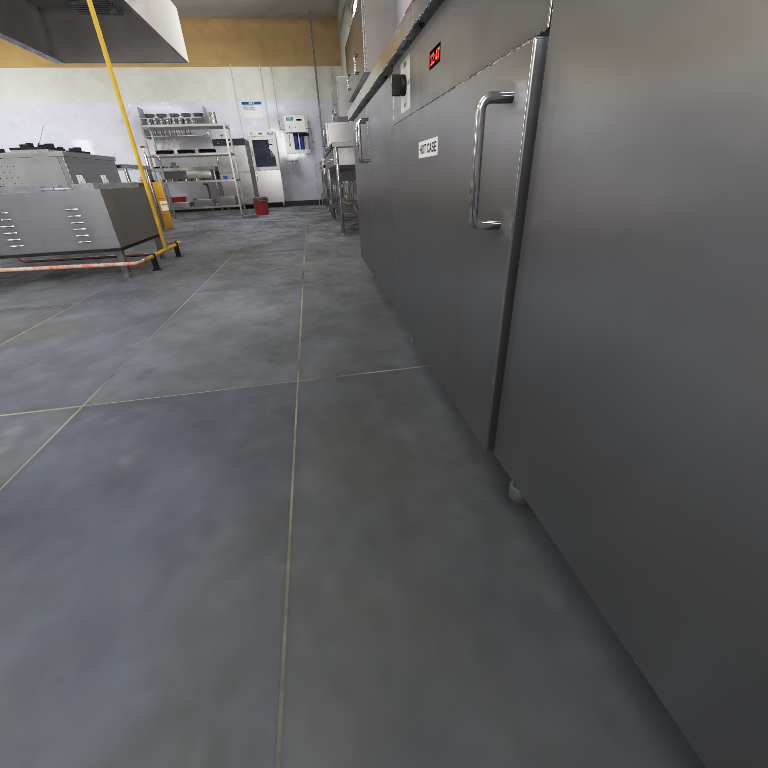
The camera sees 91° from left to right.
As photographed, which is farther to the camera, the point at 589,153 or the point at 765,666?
the point at 589,153

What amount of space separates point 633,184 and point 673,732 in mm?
576

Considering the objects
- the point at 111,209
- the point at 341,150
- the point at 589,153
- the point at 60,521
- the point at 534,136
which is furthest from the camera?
the point at 341,150

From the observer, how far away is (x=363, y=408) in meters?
1.023

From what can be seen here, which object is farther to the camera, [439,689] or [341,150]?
[341,150]

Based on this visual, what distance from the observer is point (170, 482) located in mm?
799

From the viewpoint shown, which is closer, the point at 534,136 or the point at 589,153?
the point at 589,153

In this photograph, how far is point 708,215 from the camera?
251mm

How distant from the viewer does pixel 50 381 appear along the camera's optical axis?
124.3 cm

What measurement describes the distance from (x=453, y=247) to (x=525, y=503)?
499 mm

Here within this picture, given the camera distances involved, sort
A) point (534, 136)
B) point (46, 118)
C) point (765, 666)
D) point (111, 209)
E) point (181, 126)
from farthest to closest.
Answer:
point (46, 118) > point (181, 126) > point (111, 209) > point (534, 136) > point (765, 666)

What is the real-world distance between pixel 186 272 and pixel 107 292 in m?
0.553

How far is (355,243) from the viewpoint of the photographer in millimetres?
3550

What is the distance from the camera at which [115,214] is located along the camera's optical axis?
248.2 cm

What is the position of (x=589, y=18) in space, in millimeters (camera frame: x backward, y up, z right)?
(-330, 323, 182)

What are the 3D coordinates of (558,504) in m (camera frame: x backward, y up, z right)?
(-0.471, -0.152, 0.220)

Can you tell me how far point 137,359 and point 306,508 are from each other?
3.452 ft

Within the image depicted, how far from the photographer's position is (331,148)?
12.311 feet

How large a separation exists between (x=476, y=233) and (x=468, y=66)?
0.250m

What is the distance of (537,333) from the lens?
1.546ft

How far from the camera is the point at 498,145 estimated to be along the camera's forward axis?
19.19 inches

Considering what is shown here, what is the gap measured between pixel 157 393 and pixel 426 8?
1143 mm

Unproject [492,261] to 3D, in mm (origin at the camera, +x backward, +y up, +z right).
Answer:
(-543, 178, 158)
